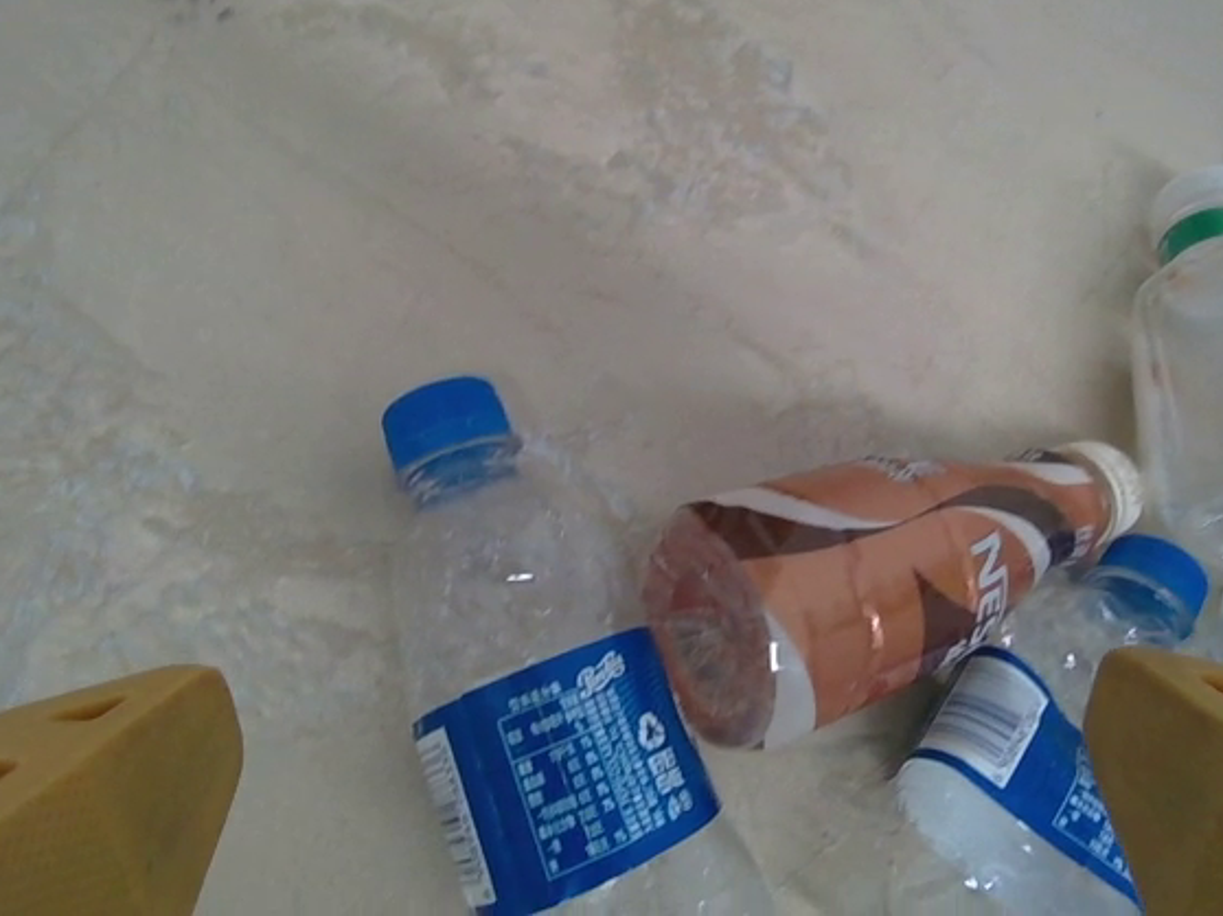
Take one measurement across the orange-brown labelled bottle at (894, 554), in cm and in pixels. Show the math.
True size ≈ 5.2 cm
Opposite edges: (860, 460), (935, 668)
Apparent size = √((935 − 860)² + (668 − 460)²) = 221 px
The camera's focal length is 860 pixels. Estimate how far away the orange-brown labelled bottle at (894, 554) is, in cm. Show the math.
Depth = focal length × true size ÷ apparent size = 860 × 5.2 ÷ 221 = 20.2 cm
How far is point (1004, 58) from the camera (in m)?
0.377
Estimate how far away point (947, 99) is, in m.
0.354
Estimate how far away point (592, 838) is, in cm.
15.8
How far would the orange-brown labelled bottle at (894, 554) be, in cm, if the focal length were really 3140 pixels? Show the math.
Depth = focal length × true size ÷ apparent size = 3140 × 5.2 ÷ 221 = 73.9 cm
